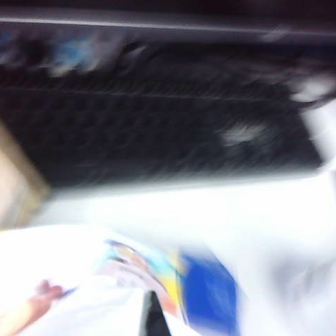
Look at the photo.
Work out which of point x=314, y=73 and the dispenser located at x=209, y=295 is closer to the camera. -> The dispenser located at x=209, y=295
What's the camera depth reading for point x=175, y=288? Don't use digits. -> Twenty-nine centimetres
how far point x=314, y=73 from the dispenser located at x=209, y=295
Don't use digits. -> Forty-seven centimetres
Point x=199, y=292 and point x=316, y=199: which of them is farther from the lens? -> Point x=316, y=199
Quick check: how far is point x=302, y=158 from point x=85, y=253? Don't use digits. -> Twenty-eight centimetres
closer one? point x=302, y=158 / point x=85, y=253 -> Point x=85, y=253
